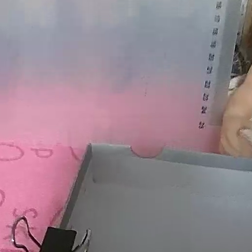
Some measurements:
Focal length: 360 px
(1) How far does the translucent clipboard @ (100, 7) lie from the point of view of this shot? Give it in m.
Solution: Looks like 0.267 m.
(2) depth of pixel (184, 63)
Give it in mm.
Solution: Estimated at 269 mm.
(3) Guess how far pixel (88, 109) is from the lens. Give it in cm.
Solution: 29.2 cm, roughly.
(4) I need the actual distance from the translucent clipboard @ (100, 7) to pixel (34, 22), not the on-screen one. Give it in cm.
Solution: The distance is about 5.4 cm.
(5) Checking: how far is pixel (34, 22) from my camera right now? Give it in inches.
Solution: Around 10.8 in.
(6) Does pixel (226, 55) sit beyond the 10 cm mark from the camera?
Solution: Yes.
